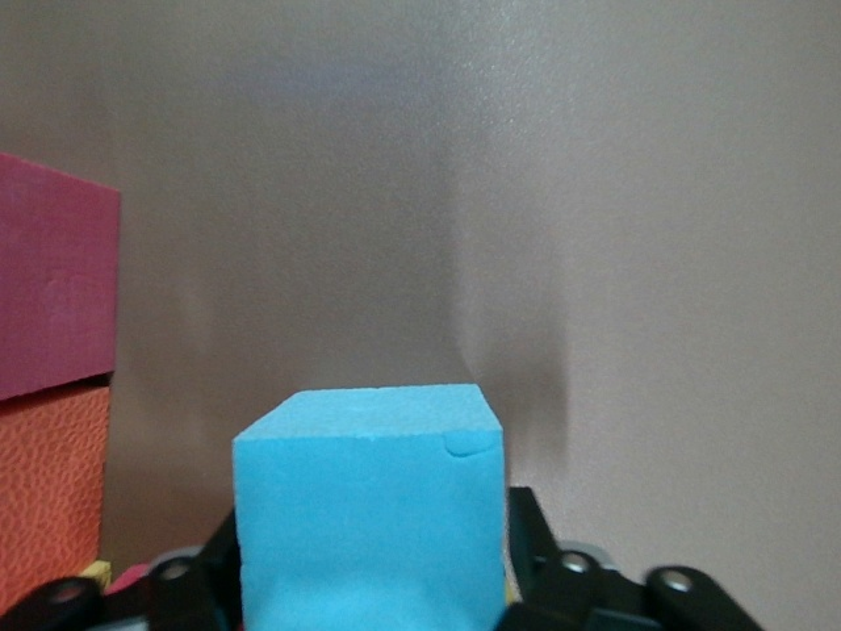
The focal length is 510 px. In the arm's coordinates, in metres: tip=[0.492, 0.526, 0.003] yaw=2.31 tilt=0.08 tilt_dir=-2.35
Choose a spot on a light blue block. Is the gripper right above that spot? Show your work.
Light blue block: pixel (369, 487)
Where the gripper would land: (390, 502)
Error right in the picture ≈ 0.000 m
Error up in the picture ≈ 0.027 m
Picture right, in the arm's axes = (cos(yaw), sin(yaw)) = (cos(2.31), sin(2.31)) = (-0.674, 0.739)
Picture up, in the arm's axes = (-sin(yaw), cos(yaw)) = (-0.739, -0.674)
Move = error right × picture right + error up × picture up = 0.000 × (-0.674, 0.739) + 0.027 × (-0.739, -0.674) = (-0.020, -0.018) m
Goal = tip + move = (0.492, 0.526) + (-0.020, -0.018) = (0.472, 0.508) m
Length of the move = √((-0.020)² + (-0.018)²) = 0.027 m
Lined up (within 0.02 m)? 0.027 ≥ 0.02, so no
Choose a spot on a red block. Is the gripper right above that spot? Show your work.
Red block: pixel (59, 220)
Where the gripper would land: (390, 502)
Error right in the picture ≈ -0.089 m
Error up in the picture ≈ 0.089 m
Picture right, in the arm's axes = (cos(yaw), sin(yaw)) = (cos(2.31), sin(2.31)) = (-0.674, 0.739)
Picture up, in the arm's axes = (-sin(yaw), cos(yaw)) = (-0.739, -0.674)
Move = error right × picture right + error up × picture up = -0.089 × (-0.674, 0.739) + 0.089 × (-0.739, -0.674) = (-0.006, -0.126) m
Goal = tip + move = (0.492, 0.526) + (-0.006, -0.126) = (0.486, 0.400) m
Length of the move = √((-0.006)² + (-0.126)²) = 0.126 m
Lined up (within 0.02 m)? 0.126 ≥ 0.02, so no
